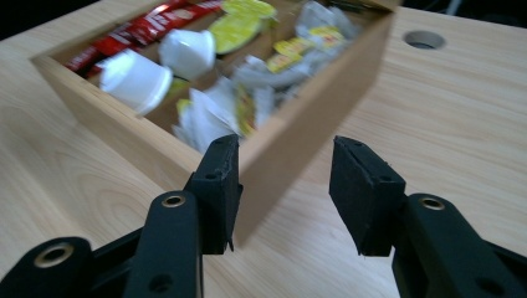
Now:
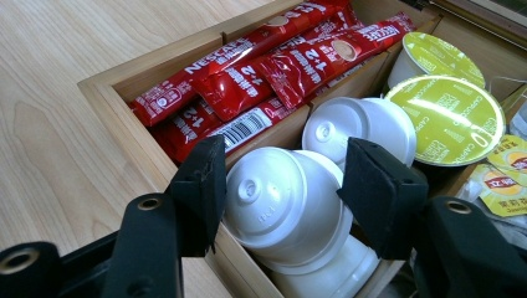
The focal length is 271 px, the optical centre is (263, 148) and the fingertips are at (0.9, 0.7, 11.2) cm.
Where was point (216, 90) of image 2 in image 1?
[105, 44]
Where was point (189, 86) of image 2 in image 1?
[92, 48]
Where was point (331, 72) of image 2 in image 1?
[172, 25]
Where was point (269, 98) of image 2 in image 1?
[136, 44]
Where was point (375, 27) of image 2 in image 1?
[208, 2]
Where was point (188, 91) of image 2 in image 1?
[92, 51]
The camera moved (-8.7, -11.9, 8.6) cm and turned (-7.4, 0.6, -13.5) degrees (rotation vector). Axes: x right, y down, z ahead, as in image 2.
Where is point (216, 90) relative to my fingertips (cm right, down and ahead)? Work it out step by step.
In image 1: (105, 44)
Lens distortion: small
Corrected for the turn = (105, 44) rotated by (7.4, -0.6, 13.5) degrees = (125, -37)
Disparity in y = -37 - 90 = -127 px
Pixels from centre = -37 - 148 = -185 px
Depth = (focal length · move down - pixels from centre · move ahead) / disparity = (271 · (-11.9) - (-185) · 8.6) / (-127) = (-3224.9 - (-1591)) / (-127) = -1633.9 / (-127) = 12.9 cm
Right of the camera = (x - centre x) · depth / focal length = (216 - 263) · 12.9 / 271 = -2.2 cm
Down from the camera = (y - centre y) · depth / focal length = (90 - 148) · 12.9 / 271 = -2.8 cm
From the fingertips = (right, down, depth) - fingertips = (-2.2, -2.8, 12.9) - (0.9, 0.7, 11.2) = (-3.1, -3.5, 1.7) cm
Between the fingers? no
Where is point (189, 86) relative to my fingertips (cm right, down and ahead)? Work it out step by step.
In image 1: (92, 48)
Lens distortion: small
Corrected for the turn = (92, 48) rotated by (7.4, -0.6, 13.5) degrees = (111, -36)
Disparity in y = -36 - 86 = -122 px
Pixels from centre = -36 - 148 = -184 px
Depth = (focal length · move down - pixels from centre · move ahead) / disparity = (271 · (-11.9) - (-184) · 8.6) / (-122) = (-3224.9 - (-1582.4)) / (-122) = -1642.5 / (-122) = 13.5 cm
Right of the camera = (x - centre x) · depth / focal length = (189 - 263) · 13.5 / 271 = -3.7 cm
Down from the camera = (y - centre y) · depth / focal length = (86 - 148) · 13.5 / 271 = -3.1 cm
From the fingertips = (right, down, depth) - fingertips = (-3.7, -3.1, 13.5) - (0.9, 0.7, 11.2) = (-4.6, -3.8, 2.3) cm
Between the fingers? no
